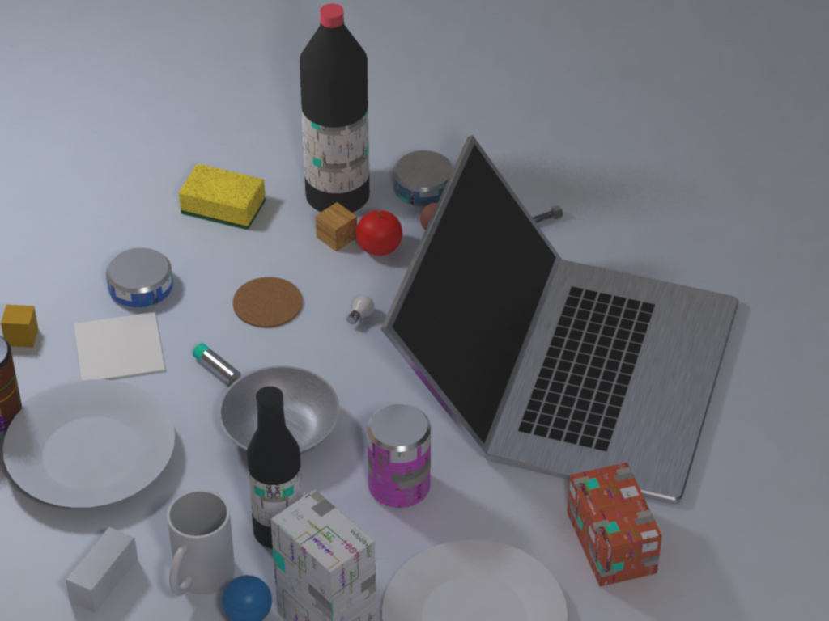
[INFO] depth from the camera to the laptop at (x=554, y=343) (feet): 8.8
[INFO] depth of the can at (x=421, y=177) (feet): 9.4
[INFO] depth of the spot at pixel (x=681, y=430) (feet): 8.4
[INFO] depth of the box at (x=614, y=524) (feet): 7.8
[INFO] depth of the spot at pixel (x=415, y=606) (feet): 7.8
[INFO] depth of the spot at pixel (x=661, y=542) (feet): 7.8
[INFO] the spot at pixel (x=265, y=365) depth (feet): 8.7
